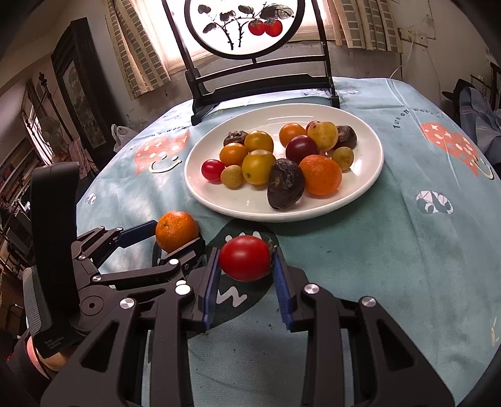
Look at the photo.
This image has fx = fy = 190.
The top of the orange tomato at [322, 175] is 4 cm above the tabletop.
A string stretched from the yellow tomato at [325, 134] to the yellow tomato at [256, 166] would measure 9 cm.
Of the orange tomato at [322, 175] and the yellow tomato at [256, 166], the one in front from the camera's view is the orange tomato.
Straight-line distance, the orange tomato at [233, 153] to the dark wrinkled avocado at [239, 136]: 5 cm.
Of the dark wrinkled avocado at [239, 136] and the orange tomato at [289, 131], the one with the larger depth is the dark wrinkled avocado.
